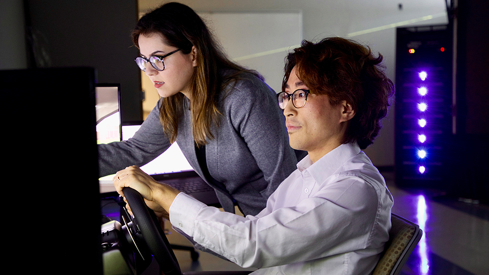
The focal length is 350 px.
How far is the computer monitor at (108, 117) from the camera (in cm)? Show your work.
Opposite edges: (107, 83), (109, 142)
True size ≈ 30.2 cm
Apparent size = √((109 - 107)² + (142 - 83)²) = 59 px
Depth = focal length × true size / apparent size = 350 × 30.2 / 59 = 179.2 cm
